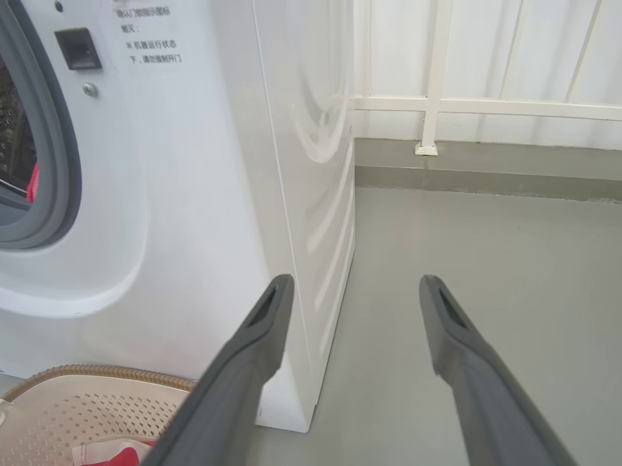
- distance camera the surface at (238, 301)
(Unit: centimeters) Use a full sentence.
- The surface at (238, 301) has a depth from the camera of 27.7 centimeters.
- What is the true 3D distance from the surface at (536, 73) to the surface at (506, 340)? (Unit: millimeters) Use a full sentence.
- The Euclidean distance from the surface at (536, 73) to the surface at (506, 340) measures 911 millimeters.
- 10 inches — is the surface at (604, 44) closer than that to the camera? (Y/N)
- N
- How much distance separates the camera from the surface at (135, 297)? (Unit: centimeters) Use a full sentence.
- The distance from the camera to the surface at (135, 297) is 30.8 centimeters.
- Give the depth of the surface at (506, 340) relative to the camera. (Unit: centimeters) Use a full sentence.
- The z-distance from the camera to the surface at (506, 340) is 53.4 centimeters.
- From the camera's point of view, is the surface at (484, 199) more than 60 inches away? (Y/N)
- N
